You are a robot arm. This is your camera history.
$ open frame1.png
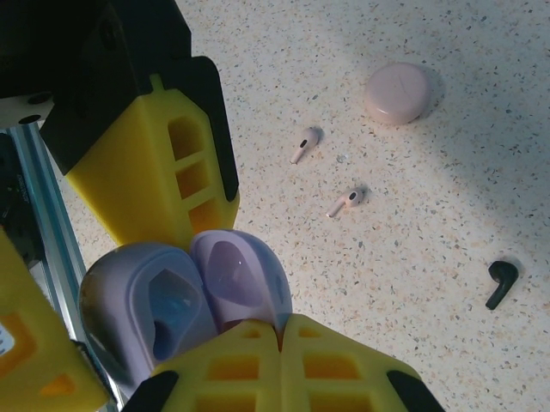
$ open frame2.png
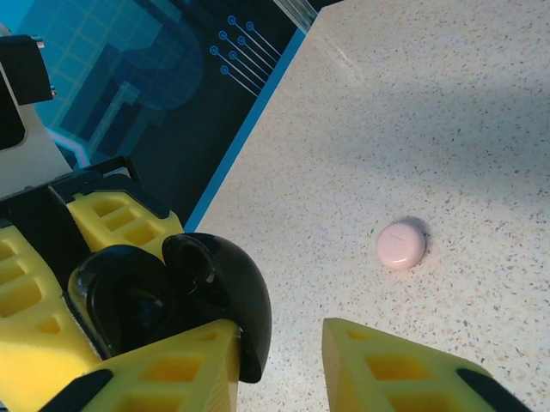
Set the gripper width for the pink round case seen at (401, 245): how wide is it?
Approx. 0.048 m
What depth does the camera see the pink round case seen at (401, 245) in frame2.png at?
Approx. 0.330 m
